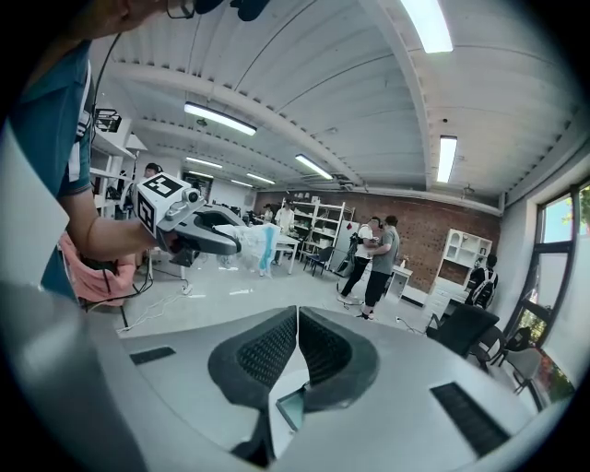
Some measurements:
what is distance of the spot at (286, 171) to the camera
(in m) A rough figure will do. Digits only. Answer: 6.0
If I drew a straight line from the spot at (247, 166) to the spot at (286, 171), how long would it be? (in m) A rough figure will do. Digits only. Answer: 2.0
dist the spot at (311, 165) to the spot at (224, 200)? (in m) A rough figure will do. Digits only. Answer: 4.8
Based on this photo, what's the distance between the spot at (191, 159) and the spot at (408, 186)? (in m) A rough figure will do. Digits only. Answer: 8.4
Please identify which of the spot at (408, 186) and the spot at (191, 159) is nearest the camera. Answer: spot at (408, 186)
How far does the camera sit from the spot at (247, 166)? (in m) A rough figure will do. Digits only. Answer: 6.1
